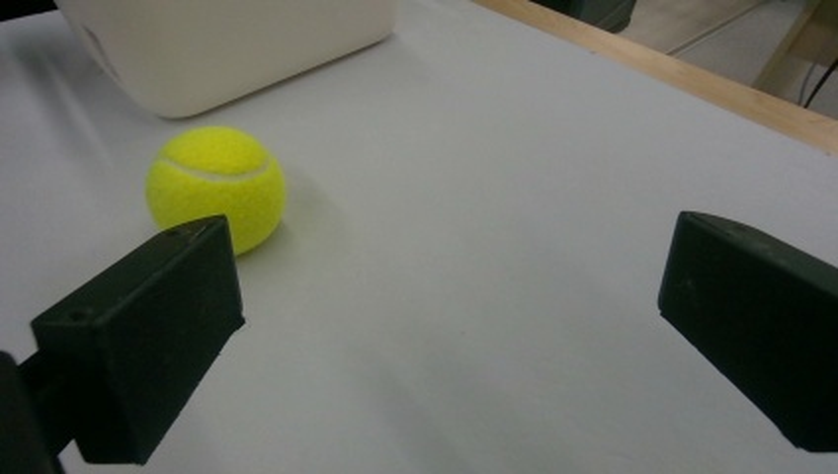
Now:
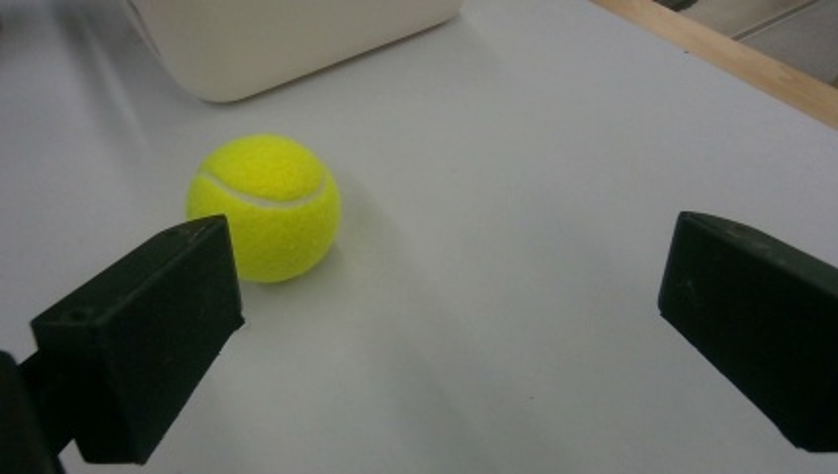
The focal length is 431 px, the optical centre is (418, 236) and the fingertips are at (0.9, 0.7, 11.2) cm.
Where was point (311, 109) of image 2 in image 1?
[261, 119]
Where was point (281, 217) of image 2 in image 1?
[230, 189]
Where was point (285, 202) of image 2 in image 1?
[233, 176]
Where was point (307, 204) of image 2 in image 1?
[253, 178]
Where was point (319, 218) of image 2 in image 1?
[264, 191]
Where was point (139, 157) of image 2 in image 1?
[102, 168]
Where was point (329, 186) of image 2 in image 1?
[272, 166]
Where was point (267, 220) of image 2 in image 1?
[217, 191]
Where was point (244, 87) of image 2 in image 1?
[197, 103]
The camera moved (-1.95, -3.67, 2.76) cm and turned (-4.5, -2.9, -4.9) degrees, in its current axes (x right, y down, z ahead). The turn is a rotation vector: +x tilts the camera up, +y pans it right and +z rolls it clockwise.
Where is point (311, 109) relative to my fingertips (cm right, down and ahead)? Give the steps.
Same point in image 1: (261, 119)
Lens distortion: small
Corrected for the turn = (261, 119) rotated by (4.5, 2.9, 4.9) degrees = (294, 72)
Parallax in y = 72 - 109 = -37 px
Pixels from centre = 72 - 236 = -164 px
Depth = (focal length * move down - pixels from centre * move ahead) / parallax = (431 * (-3.67) - (-164) * 2.76) / (-37) = (-1581.77 - (-452.64)) / (-37) = -1129.13 / (-37) = 30.5 cm
Right of the camera = (x - centre x) * depth / focal length = (311 - 418) * 30.5 / 431 = -7.6 cm
Down from the camera = (y - centre y) * depth / focal length = (109 - 236) * 30.5 / 431 = -9.0 cm
From the fingertips = (right, down, depth) - fingertips = (-7.6, -9.0, 30.5) - (0.9, 0.7, 11.2) = (-8.5, -9.7, 19.3) cm
Between the fingers? no
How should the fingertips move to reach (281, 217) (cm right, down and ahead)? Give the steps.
Same point in image 1: (230, 189)
Lens distortion: small
Corrected for the turn = (230, 189) rotated by (4.5, 2.9, 4.9) degrees = (259, 141)
Parallax in y = 141 - 217 = -76 px
Pixels from centre = 141 - 236 = -95 px
Depth = (focal length * move down - pixels from centre * move ahead) / parallax = (431 * (-3.67) - (-95) * 2.76) / (-76) = (-1581.77 - (-262.2)) / (-76) = -1319.57 / (-76) = 17.4 cm
Right of the camera = (x - centre x) * depth / focal length = (281 - 418) * 17.4 / 431 = -5.5 cm
Down from the camera = (y - centre y) * depth / focal length = (217 - 236) * 17.4 / 431 = -0.8 cm
From the fingertips = (right, down, depth) - fingertips = (-5.5, -0.8, 17.4) - (0.9, 0.7, 11.2) = (-6.4, -1.5, 6.2) cm
Between the fingers? no
